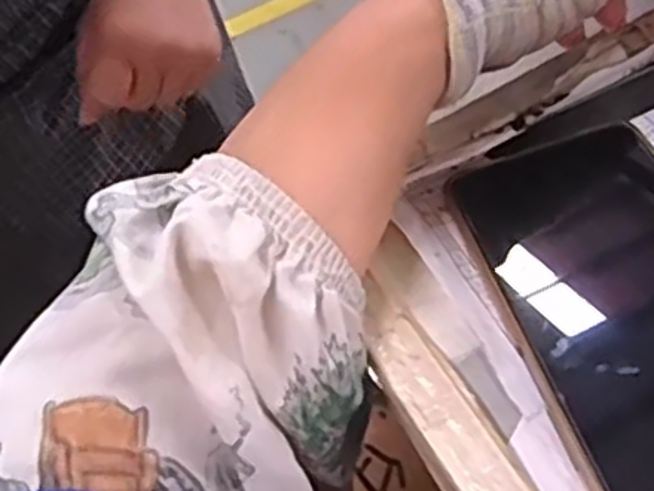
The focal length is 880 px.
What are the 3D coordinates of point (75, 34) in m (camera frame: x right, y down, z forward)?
(-0.145, -0.125, 0.551)

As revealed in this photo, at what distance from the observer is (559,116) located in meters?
0.324

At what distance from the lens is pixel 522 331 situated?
0.268m

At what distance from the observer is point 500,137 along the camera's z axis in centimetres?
31.9

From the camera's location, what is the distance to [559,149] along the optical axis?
0.314m

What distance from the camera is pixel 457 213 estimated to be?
0.294 meters

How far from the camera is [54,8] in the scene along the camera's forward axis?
0.536 meters

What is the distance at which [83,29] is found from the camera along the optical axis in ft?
1.798

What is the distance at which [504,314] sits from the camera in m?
0.273

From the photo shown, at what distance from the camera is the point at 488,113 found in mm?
324
